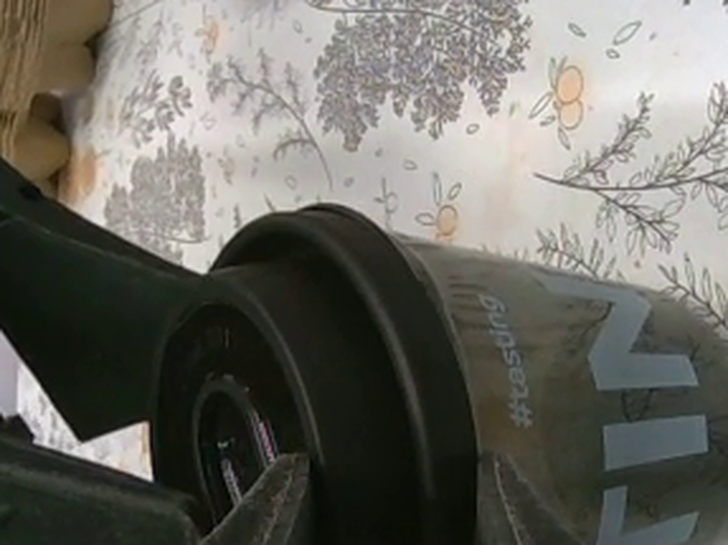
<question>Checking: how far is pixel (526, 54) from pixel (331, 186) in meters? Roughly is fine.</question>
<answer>approximately 0.11 m</answer>
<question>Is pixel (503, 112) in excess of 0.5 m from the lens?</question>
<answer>no</answer>
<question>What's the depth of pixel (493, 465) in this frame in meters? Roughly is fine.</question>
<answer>approximately 0.14 m</answer>
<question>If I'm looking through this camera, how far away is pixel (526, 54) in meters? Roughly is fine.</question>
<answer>approximately 0.28 m</answer>
